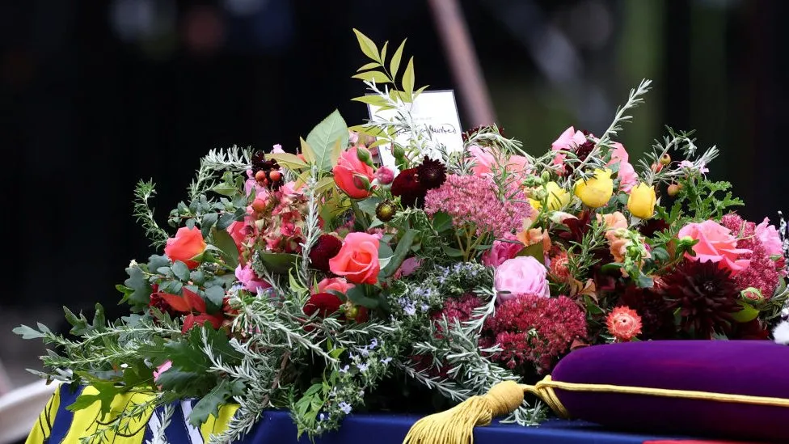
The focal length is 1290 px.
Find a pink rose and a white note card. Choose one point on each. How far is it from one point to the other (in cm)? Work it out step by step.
Pink rose: pixel (715, 245), depth ≈ 139.4 cm
White note card: pixel (428, 116), depth ≈ 161.0 cm
Difference across the image ≈ 34.2 cm
Depth difference = 161.0 - 139.4 = 21.6 cm
Straight-line distance = √(difference across the image² + depth difference²) = √(34.2² + 21.6²) = 40.4 cm
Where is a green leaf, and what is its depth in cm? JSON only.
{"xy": [327, 139], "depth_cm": 150.2}
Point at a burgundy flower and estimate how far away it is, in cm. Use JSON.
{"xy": [701, 297], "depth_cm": 133.3}
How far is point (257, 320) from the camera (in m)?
1.301
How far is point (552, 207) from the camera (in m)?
1.478
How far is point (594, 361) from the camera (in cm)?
120.6
